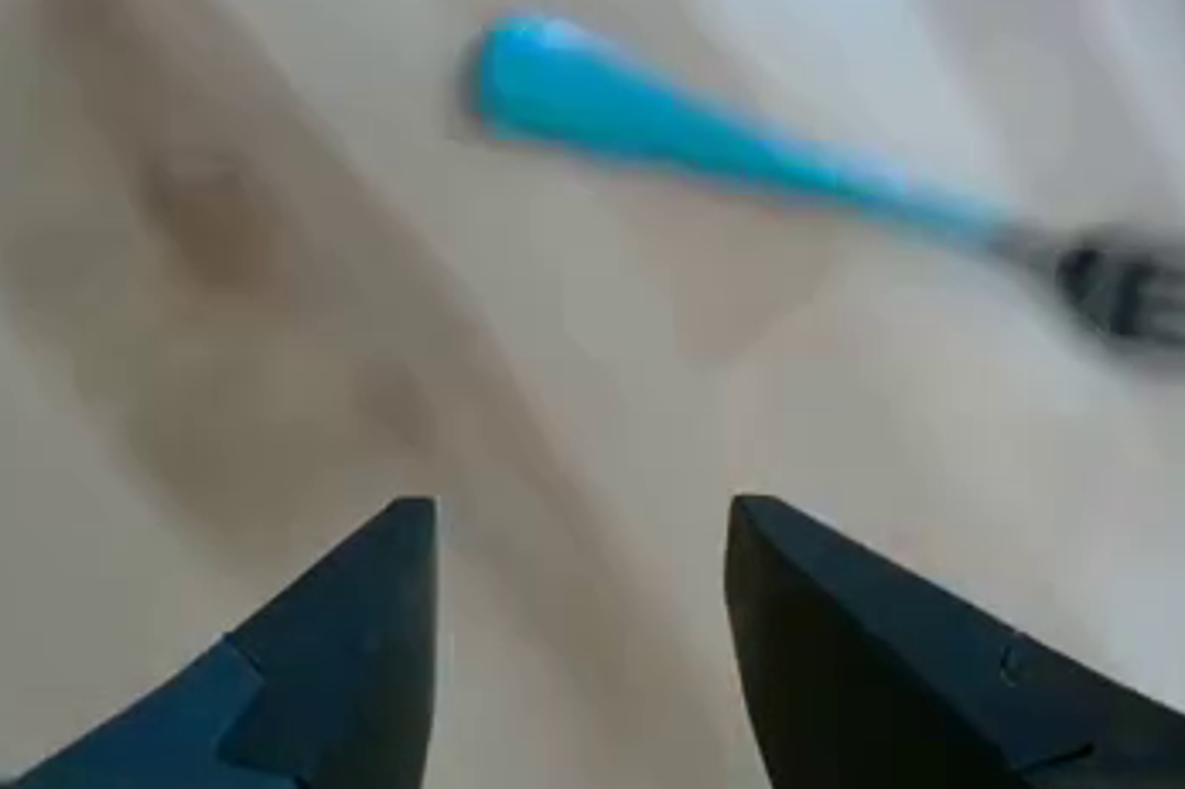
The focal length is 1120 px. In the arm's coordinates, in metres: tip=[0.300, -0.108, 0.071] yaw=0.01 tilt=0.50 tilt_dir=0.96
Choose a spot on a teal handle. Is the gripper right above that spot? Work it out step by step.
Teal handle: pixel (565, 93)
Where the gripper would land: (415, 490)
Error right in the picture ≈ 0.027 m
Error up in the picture ≈ 0.069 m
Picture right, in the arm's axes = (cos(yaw), sin(yaw)) = (cos(0.01), sin(0.01)) = (1.000, 0.010)
Picture up, in the arm's axes = (-sin(yaw), cos(yaw)) = (-0.010, 1.000)
Move = error right · picture right + error up · picture up = 0.027 · (1.000, 0.010) + 0.069 · (-0.010, 1.000) = (0.026, 0.069) m
New position = tip + move = (0.300, -0.108) + (0.026, 0.069) = (0.326, -0.039) m
Length of the move = √(0.026² + 0.069²) = 0.074 m
Lined up (within 0.02 m)? 0.074 ≥ 0.02, so no
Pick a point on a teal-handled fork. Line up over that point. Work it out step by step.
Teal-handled fork: pixel (1173, 298)
Where the gripper would land: (415, 490)
Error right in the picture ≈ 0.179 m
Error up in the picture ≈ 0.039 m
Picture right, in the arm's axes = (cos(yaw), sin(yaw)) = (cos(0.01), sin(0.01)) = (1.000, 0.010)
Picture up, in the arm's axes = (-sin(yaw), cos(yaw)) = (-0.010, 1.000)
Move = error right · picture right + error up · picture up = 0.179 · (1.000, 0.010) + 0.039 · (-0.010, 1.000) = (0.179, 0.041) m
New position = tip + move = (0.300, -0.108) + (0.179, 0.041) = (0.479, -0.067) m
Length of the move = √(0.179² + 0.041²) = 0.184 m
Lined up already (within 0.02 m)? 0.184 ≥ 0.02, so no
